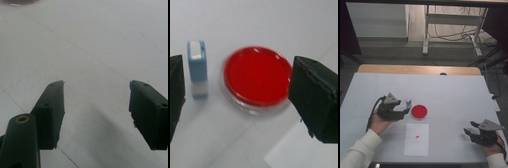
**Question:** closest to cam between pixel (x=232, y=74) and the stamp seen at (x=197, y=68)?
**Answer:** stamp seen at (x=197, y=68)

**Question:** closest to cam between pixel (x=228, y=144) and pixel (x=197, y=23)?
**Answer:** pixel (x=228, y=144)

**Question:** closest to cam between pixel (x=281, y=10) and pixel (x=236, y=149)?
**Answer:** pixel (x=236, y=149)

